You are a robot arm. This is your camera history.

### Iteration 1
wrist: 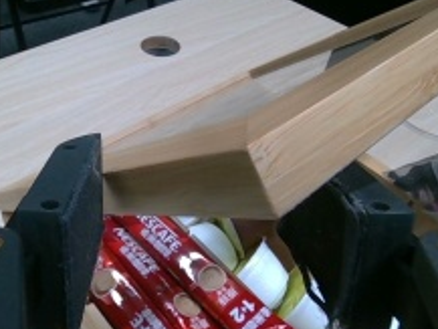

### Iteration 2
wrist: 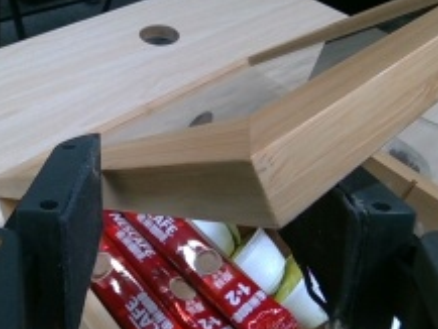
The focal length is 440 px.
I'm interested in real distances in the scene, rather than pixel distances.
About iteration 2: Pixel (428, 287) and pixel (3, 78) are 463 millimetres apart.
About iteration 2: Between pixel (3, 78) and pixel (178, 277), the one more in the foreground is pixel (178, 277).
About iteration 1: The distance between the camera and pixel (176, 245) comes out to 243 millimetres.
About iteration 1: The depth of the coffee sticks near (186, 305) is 222 millimetres.
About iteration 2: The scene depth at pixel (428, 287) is 67 millimetres.
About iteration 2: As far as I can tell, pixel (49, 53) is 477 millimetres from the camera.
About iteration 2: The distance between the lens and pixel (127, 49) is 504 millimetres.
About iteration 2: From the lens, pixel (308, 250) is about 95 millimetres away.
